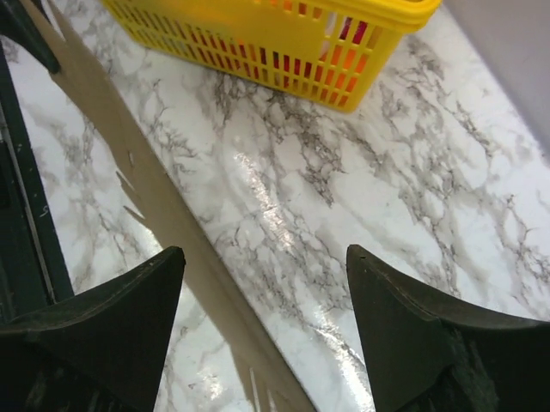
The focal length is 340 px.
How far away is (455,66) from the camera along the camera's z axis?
534mm

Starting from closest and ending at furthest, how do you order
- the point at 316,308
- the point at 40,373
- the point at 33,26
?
the point at 40,373
the point at 33,26
the point at 316,308

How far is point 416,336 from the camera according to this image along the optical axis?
0.07 m

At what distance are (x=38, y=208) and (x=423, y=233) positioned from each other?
56.0 centimetres

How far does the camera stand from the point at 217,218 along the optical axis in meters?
0.48

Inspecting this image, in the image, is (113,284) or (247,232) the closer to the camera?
(113,284)

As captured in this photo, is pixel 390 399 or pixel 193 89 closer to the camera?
pixel 390 399

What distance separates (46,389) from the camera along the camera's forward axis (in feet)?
0.21

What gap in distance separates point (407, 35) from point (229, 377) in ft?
1.92

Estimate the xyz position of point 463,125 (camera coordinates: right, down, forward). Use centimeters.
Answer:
(28.4, -12.5, 51.0)

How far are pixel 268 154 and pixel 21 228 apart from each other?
377 mm

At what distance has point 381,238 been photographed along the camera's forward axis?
0.47 m

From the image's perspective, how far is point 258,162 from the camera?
19.76 inches

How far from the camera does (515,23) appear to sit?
1.541 ft

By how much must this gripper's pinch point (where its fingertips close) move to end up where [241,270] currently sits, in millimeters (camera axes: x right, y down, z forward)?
(-44, 67, 317)

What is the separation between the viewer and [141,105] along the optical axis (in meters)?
0.53

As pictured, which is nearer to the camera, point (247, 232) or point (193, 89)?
point (247, 232)

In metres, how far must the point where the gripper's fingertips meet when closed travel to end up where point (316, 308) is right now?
0.33

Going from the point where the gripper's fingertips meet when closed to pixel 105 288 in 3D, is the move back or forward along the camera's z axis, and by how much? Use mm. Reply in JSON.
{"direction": "back", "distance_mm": 53}

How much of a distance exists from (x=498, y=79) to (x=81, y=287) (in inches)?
27.51

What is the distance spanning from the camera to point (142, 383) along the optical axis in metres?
0.10

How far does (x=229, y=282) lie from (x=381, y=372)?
0.38 m

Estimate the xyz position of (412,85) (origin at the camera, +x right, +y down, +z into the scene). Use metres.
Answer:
(0.212, -0.193, 0.528)

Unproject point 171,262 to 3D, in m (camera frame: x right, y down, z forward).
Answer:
(-0.042, 0.021, 0.132)

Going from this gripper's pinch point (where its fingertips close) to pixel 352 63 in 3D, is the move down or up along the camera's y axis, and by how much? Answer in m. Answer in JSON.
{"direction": "up", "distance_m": 0.184}

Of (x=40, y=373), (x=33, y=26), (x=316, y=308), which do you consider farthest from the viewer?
(x=316, y=308)

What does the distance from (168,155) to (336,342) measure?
358mm
